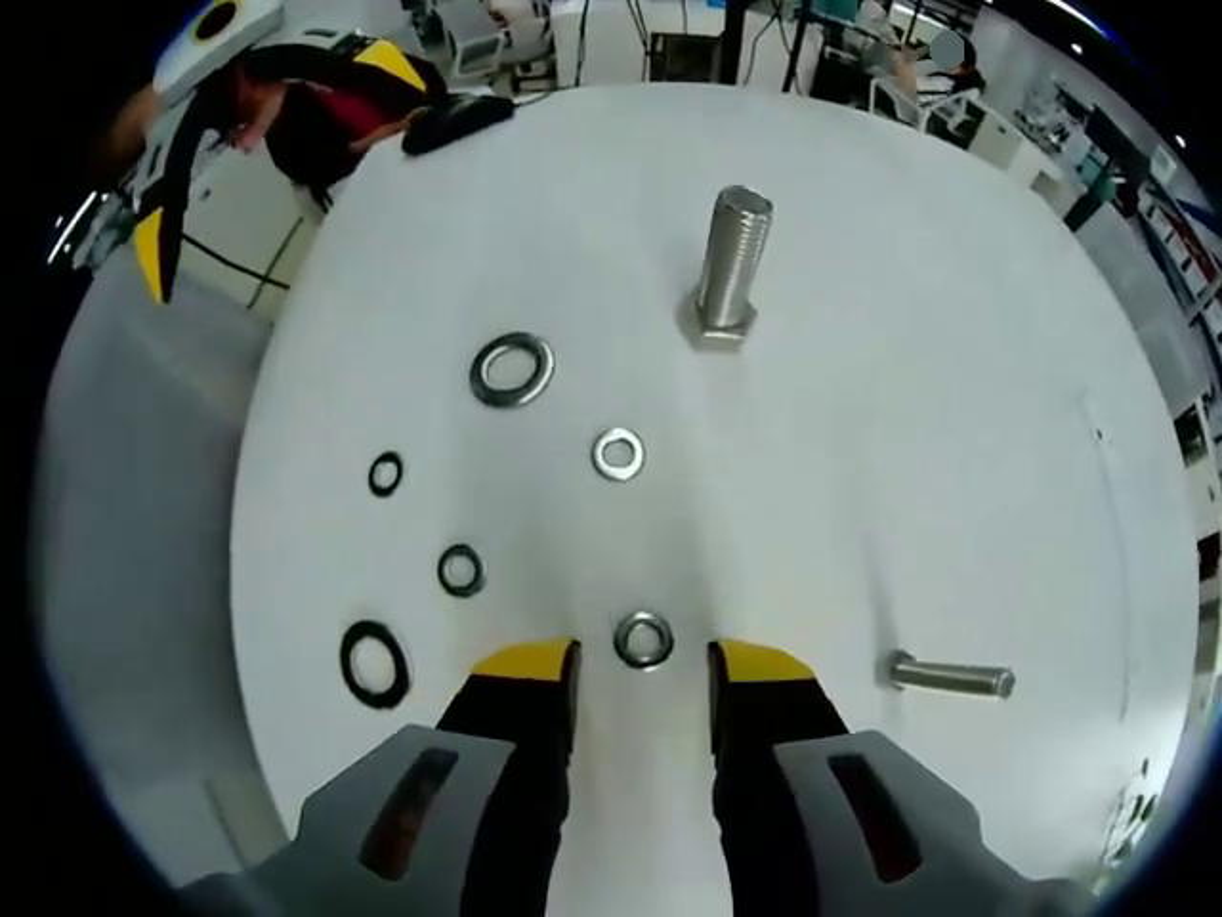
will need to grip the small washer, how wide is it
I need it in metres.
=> 0.019
